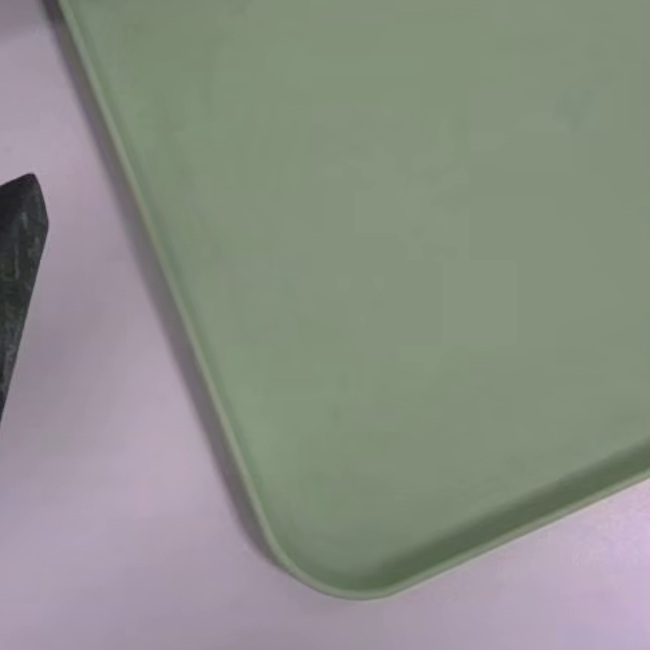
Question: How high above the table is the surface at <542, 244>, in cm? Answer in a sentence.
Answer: Its height is 0.0 cm.

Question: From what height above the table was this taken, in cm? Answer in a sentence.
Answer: It's 30.0 cm up.

